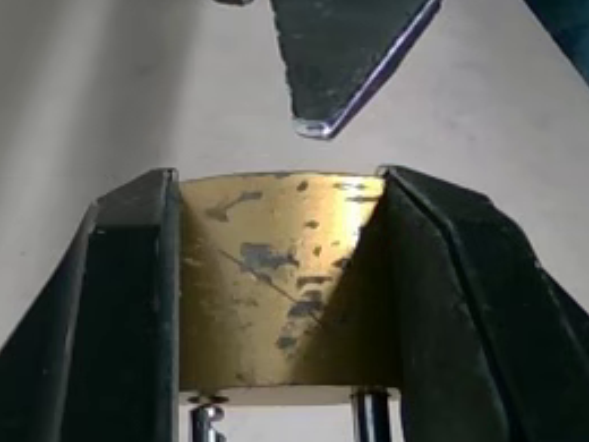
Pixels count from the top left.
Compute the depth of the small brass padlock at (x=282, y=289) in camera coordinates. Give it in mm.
Its depth is about 92 mm.

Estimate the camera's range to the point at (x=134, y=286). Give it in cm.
About 7 cm from the camera.

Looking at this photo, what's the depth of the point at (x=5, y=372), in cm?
Close to 7 cm.

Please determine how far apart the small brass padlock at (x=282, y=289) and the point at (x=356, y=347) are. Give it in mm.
They're about 10 mm apart.

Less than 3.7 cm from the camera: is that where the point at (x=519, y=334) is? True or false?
False.

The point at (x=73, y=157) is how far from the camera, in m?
0.23 m from the camera.

